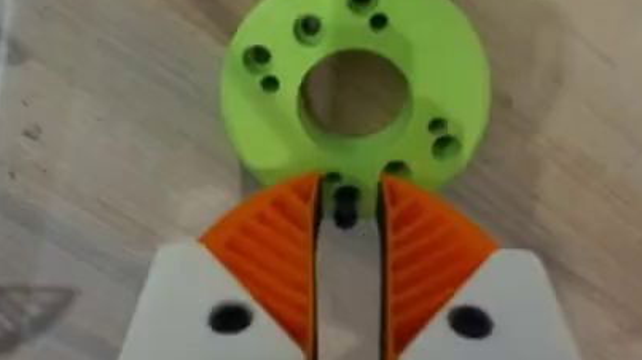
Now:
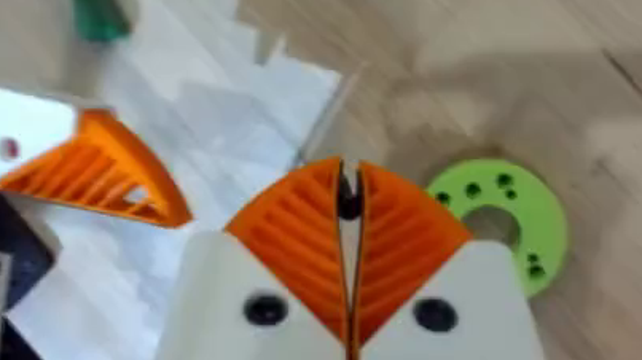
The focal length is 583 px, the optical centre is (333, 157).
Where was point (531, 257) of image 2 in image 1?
[434, 123]
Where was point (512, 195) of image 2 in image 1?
[380, 21]
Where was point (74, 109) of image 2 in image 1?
out of view
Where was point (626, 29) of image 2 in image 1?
out of view
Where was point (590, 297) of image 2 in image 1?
[539, 156]
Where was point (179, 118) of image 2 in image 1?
out of view
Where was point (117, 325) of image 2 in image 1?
out of view
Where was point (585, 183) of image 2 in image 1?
out of view
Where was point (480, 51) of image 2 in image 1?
out of view
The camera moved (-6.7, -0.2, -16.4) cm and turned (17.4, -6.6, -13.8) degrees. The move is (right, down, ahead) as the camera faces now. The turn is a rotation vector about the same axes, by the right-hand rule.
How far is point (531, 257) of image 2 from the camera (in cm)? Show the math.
Same point in image 1: (434, 123)
Lens distortion: small
Without the rotation = (434, 123) rotated by (-17.4, 6.6, 13.8) degrees = (493, 339)
Parallax in y = 339 - 257 = 82 px
Pixels from centre = 339 - 157 = 182 px
Depth = (focal length · move down - pixels from centre · move ahead) / parallax = (583 · (-0.2) - 182 · (-16.4)) / 82 = (-116.6 - (-2984.8)) / 82 = 2868.2 / 82 = 35.0 cm
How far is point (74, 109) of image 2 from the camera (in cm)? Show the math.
Same point in image 1: out of view, so can't triangulate
Depth ≈ 22.2 cm
